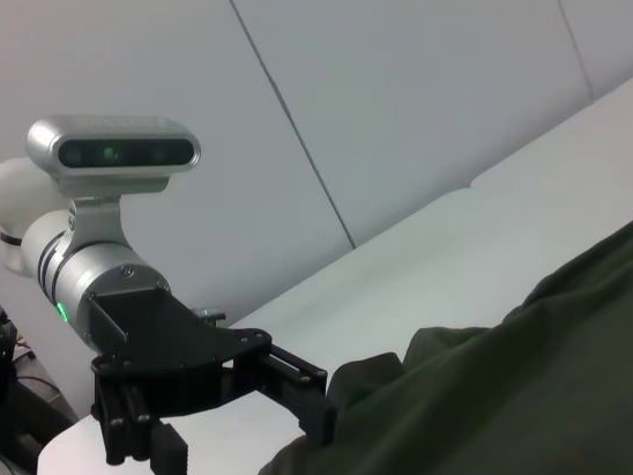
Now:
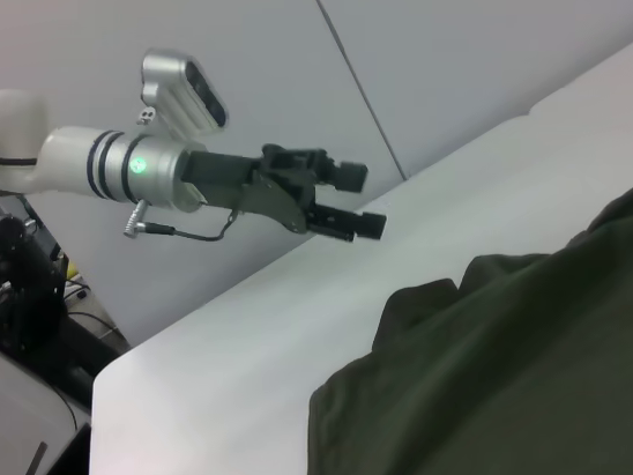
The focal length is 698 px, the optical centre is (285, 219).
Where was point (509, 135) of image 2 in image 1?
[453, 207]
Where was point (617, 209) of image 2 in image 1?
[550, 285]
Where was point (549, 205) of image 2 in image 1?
[488, 278]
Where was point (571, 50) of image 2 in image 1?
[509, 126]
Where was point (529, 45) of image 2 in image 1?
[470, 121]
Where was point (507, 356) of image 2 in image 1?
[446, 433]
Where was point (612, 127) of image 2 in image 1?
[546, 203]
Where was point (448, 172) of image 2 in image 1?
[395, 242]
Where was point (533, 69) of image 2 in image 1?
[474, 144]
